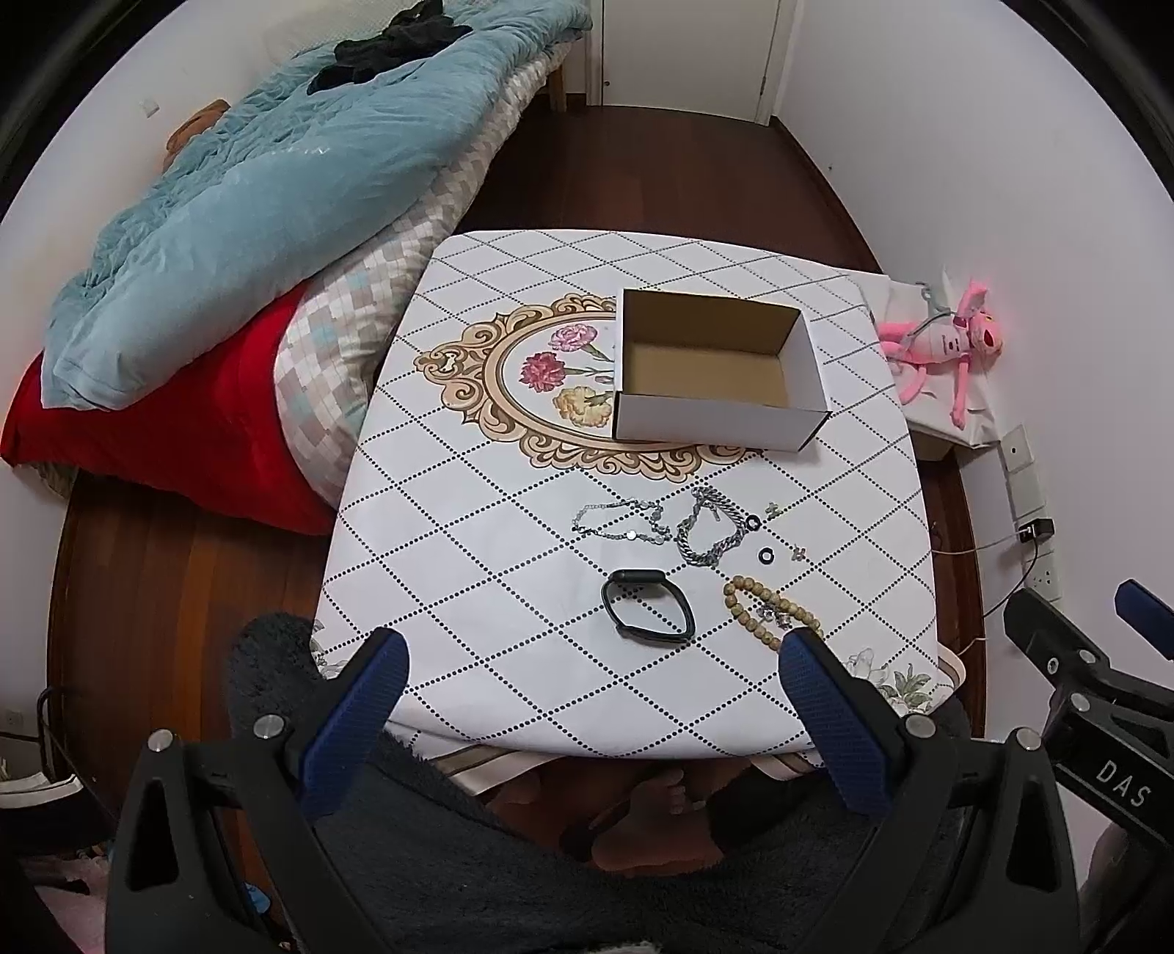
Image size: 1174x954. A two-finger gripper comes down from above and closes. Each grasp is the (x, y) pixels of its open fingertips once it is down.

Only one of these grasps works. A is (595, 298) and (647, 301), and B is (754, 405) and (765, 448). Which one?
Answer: B

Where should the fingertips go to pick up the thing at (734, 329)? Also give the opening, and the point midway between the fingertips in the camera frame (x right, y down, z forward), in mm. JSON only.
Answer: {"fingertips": [[781, 379], [829, 387]], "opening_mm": 52, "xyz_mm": [197, -106, 372]}

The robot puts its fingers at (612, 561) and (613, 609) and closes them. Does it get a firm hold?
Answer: Yes

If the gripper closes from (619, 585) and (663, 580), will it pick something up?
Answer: No

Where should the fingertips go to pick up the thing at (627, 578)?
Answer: [[635, 561], [647, 604]]

